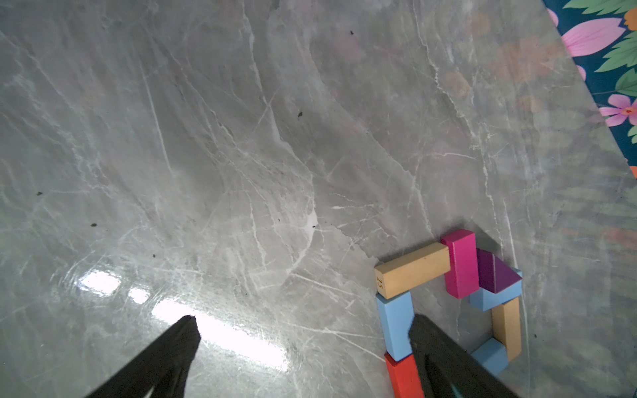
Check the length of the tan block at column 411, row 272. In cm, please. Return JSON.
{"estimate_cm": 7.8}

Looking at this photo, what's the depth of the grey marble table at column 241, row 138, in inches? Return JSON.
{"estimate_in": 6.3}

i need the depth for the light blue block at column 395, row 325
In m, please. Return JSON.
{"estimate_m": 0.206}

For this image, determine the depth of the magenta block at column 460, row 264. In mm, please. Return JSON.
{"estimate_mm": 223}

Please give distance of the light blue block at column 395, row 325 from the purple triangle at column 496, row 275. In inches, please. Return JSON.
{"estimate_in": 4.5}

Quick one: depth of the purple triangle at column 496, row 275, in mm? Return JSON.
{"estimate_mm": 220}

